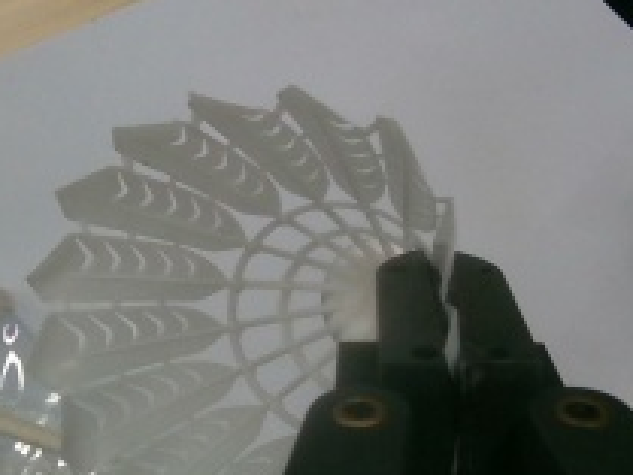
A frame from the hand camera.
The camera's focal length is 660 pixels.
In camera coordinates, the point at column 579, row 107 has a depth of 521 mm.
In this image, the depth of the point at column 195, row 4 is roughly 462 mm.
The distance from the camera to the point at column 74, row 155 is 393 mm.
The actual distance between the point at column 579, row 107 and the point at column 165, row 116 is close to 324 mm.
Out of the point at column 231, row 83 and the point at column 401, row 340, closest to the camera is the point at column 401, row 340.
